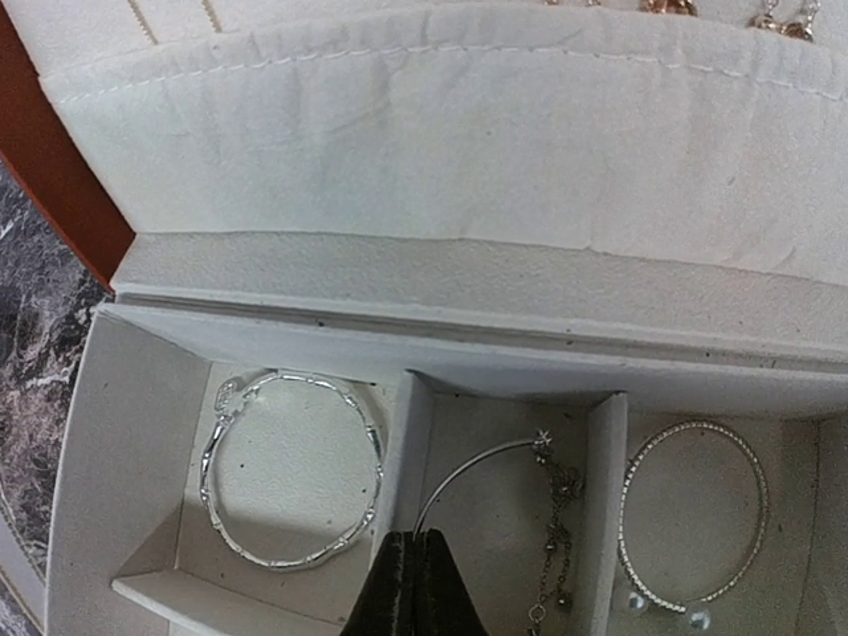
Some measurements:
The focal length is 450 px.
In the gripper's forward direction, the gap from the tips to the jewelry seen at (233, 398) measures 2.4 in.
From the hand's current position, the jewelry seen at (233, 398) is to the left.
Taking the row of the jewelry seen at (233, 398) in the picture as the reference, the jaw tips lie below it.
